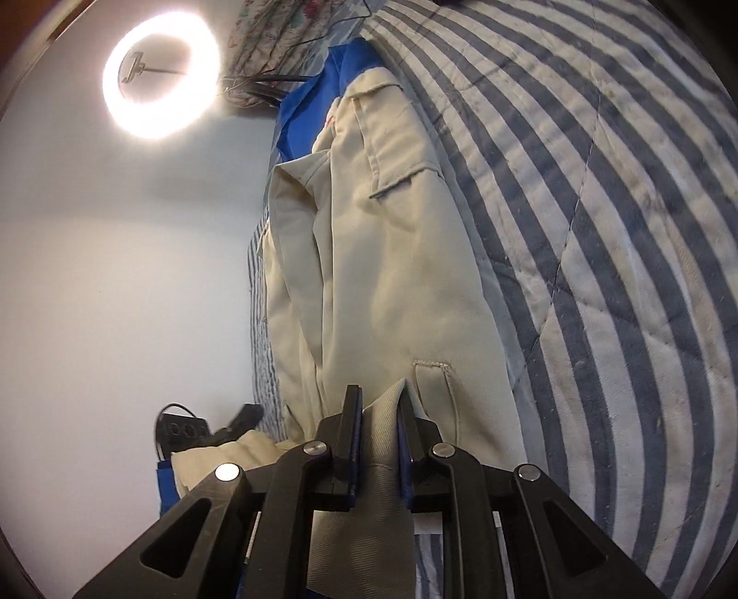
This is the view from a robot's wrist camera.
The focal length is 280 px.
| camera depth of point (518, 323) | 10.8 centimeters |
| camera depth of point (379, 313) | 16.6 centimeters |
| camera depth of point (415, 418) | 9.8 centimeters |
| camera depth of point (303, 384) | 27.0 centimeters |
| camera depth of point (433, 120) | 15.5 centimeters |
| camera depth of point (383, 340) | 16.1 centimeters |
